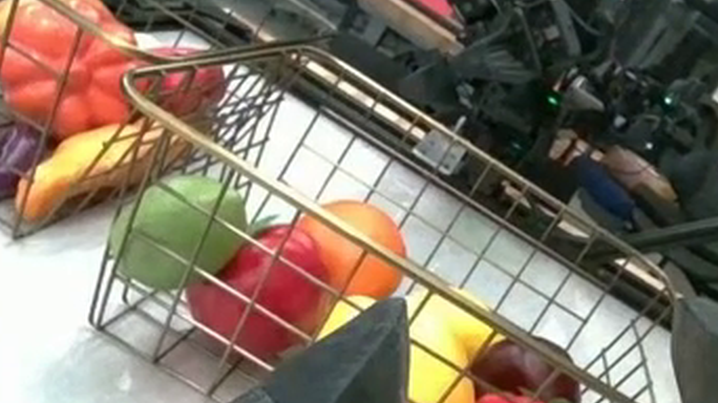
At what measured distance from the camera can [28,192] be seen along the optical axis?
0.356m

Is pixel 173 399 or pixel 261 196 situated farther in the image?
pixel 261 196

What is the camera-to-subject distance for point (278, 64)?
0.416 m

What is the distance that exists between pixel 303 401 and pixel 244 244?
0.831 feet

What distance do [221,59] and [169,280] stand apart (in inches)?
4.23

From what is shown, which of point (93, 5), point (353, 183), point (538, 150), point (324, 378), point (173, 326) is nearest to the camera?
point (324, 378)

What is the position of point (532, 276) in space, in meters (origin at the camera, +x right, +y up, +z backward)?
(0.169, -0.073, -0.645)

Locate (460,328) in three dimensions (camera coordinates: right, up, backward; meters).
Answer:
(0.052, -0.064, -0.337)

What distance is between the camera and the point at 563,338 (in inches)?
21.90

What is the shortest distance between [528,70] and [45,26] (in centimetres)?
35.0

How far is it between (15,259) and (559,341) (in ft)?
1.288

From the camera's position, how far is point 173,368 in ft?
1.058

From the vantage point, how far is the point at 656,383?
0.569 m

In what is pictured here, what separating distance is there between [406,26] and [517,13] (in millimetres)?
1535

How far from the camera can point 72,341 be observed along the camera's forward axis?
1.023 feet

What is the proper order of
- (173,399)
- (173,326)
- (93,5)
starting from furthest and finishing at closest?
(93,5) > (173,326) > (173,399)

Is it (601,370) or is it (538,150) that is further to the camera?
(538,150)

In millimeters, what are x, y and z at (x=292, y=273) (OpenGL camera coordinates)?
(-28, -33, -318)

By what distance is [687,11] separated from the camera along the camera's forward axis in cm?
389.5

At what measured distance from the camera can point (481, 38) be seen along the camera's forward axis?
0.613 meters

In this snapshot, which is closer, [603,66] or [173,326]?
[173,326]

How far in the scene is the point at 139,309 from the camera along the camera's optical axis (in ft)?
1.143

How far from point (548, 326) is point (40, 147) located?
393mm
